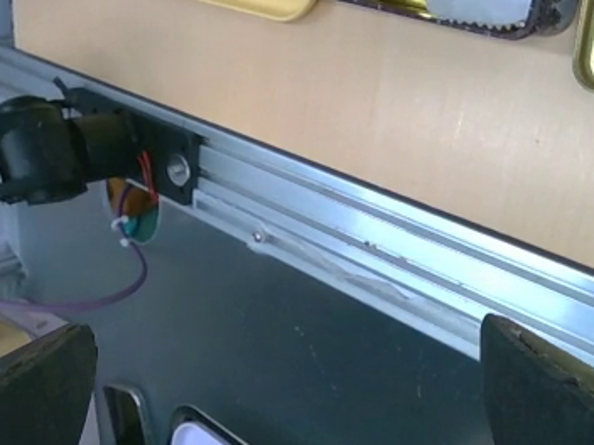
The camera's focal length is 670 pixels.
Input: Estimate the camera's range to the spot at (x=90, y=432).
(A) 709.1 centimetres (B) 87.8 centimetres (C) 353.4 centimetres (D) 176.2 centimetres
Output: (B) 87.8 centimetres
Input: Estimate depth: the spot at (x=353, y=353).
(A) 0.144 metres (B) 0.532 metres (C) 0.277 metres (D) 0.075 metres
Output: (B) 0.532 metres
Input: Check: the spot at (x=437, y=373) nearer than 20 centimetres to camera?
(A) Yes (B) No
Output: (B) No
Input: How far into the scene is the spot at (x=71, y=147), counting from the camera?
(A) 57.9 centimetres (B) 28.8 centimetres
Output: (A) 57.9 centimetres
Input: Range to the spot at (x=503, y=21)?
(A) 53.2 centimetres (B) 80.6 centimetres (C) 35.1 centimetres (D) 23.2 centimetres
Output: (C) 35.1 centimetres
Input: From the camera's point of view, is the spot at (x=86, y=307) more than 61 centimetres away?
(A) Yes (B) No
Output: (A) Yes
